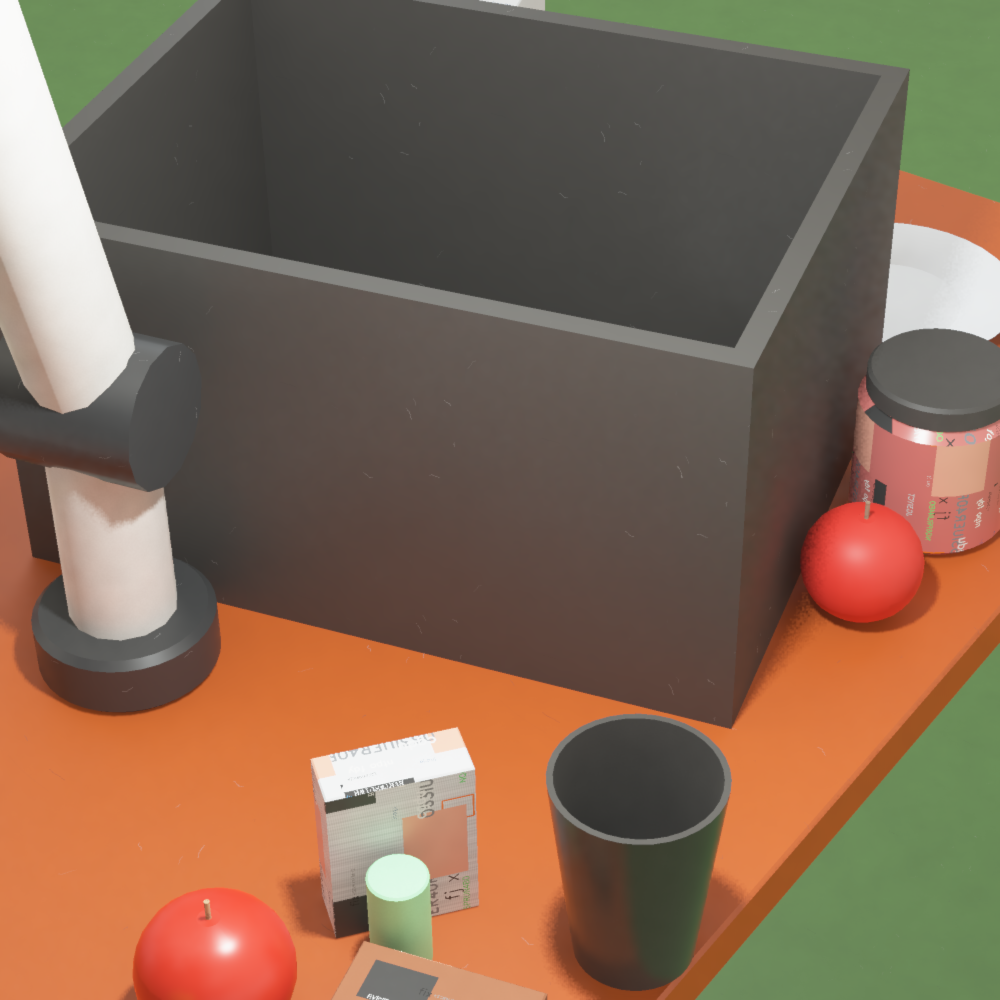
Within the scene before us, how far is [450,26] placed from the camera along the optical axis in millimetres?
1362

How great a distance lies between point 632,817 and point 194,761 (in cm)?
23.7

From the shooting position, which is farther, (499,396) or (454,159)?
(454,159)

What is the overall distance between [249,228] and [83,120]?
22.4 cm

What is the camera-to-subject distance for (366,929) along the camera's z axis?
1098mm

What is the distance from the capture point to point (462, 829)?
1077 millimetres

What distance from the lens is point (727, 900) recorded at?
1112 millimetres

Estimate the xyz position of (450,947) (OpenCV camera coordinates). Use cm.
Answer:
(-2.3, 20.4, 109.2)

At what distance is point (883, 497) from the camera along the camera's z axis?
129.3 cm

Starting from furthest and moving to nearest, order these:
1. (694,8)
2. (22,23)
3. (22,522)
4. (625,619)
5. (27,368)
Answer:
(694,8) → (22,522) → (625,619) → (27,368) → (22,23)

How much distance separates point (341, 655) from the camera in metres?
1.251

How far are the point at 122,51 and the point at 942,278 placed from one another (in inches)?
91.46

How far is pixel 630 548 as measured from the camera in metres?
1.157

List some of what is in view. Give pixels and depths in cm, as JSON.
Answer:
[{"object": "jar", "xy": [932, 436], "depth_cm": 125.8}, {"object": "cylinder", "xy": [400, 905], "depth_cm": 104.6}]

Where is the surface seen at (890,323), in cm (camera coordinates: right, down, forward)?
(24.1, -10.9, 148.2)

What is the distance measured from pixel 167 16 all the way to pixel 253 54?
236.4 centimetres

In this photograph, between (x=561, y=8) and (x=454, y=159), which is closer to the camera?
(x=454, y=159)

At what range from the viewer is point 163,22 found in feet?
12.103
